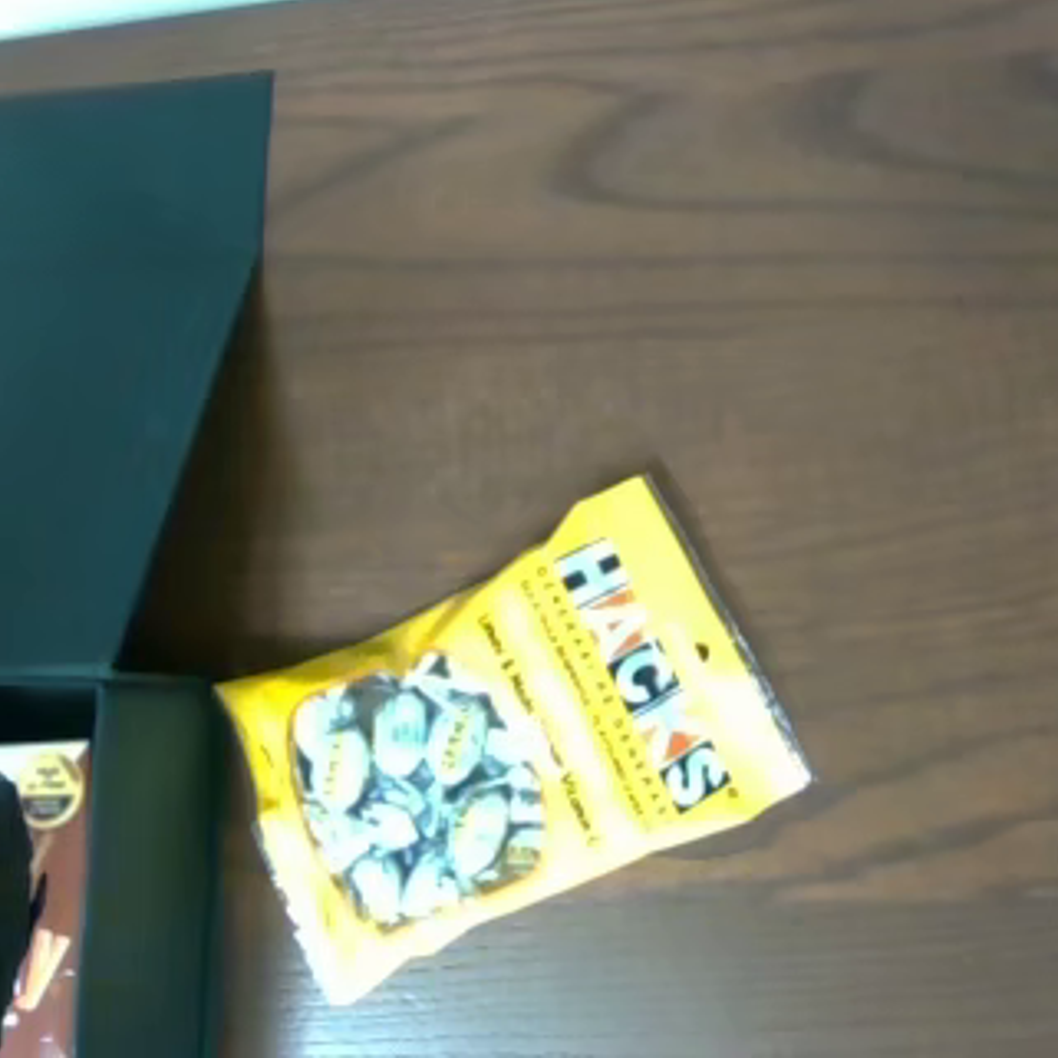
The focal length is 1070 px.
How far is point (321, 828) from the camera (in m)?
0.342
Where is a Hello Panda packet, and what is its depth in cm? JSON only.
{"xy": [545, 733], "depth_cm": 33.7}
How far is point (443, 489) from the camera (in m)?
0.385
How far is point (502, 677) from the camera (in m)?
0.341
